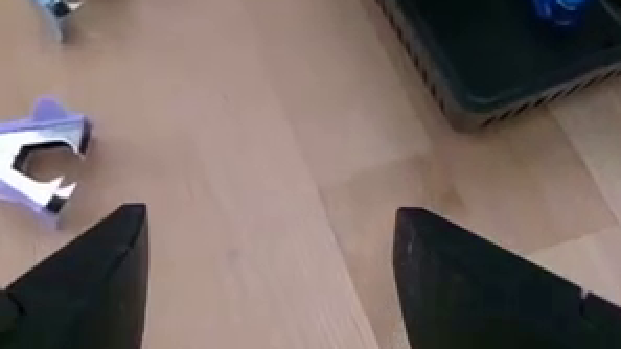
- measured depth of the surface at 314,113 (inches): 10.8
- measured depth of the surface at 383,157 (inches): 10.5
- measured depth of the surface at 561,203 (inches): 10.2
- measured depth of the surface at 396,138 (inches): 10.7
